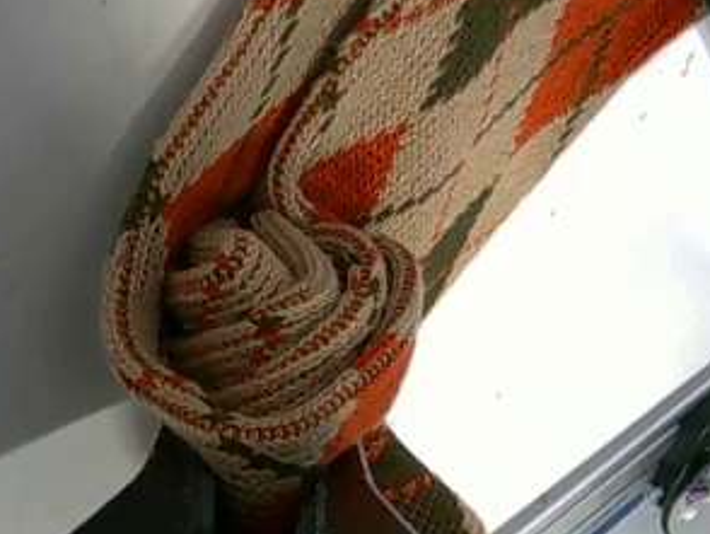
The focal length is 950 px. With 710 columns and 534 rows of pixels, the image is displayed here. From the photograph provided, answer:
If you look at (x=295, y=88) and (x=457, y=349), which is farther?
(x=457, y=349)

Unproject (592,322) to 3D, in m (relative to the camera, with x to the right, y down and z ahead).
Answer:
(0.071, 0.017, 0.285)

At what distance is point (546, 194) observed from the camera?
0.708 feet

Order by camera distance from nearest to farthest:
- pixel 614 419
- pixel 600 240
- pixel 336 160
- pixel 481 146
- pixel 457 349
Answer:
1. pixel 336 160
2. pixel 481 146
3. pixel 457 349
4. pixel 600 240
5. pixel 614 419

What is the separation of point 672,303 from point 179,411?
0.816 feet

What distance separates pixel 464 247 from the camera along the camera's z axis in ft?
0.581

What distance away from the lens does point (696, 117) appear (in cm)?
24.8

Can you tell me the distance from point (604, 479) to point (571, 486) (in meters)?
0.033

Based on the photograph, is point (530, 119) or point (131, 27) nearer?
point (131, 27)

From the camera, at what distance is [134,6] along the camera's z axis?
0.114m

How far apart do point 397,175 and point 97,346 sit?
0.175 ft

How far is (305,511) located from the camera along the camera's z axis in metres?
0.100

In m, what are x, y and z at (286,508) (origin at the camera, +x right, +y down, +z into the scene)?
(-0.007, 0.026, 0.099)

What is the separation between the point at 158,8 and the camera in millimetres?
116

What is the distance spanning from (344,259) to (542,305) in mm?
130

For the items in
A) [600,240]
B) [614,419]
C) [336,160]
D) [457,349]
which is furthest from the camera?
[614,419]

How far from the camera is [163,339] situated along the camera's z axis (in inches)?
4.87

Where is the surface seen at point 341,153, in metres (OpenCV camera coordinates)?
(-0.002, -0.016, 0.139)

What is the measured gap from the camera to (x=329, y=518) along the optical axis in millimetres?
96

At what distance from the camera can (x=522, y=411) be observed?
28.9 cm

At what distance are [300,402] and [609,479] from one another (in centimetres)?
32.1

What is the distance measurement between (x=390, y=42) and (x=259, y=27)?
20 mm
